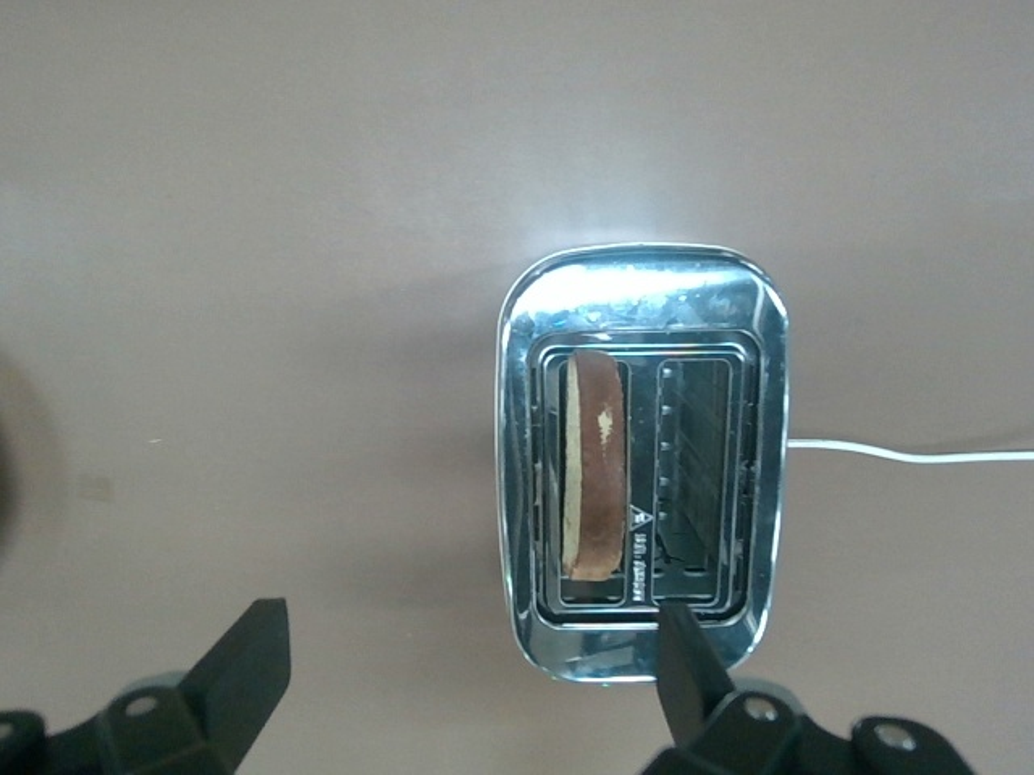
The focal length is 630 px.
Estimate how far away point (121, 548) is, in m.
0.558
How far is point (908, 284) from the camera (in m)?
0.489
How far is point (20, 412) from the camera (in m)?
0.534
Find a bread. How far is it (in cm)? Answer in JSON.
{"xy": [593, 427], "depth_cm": 26.5}
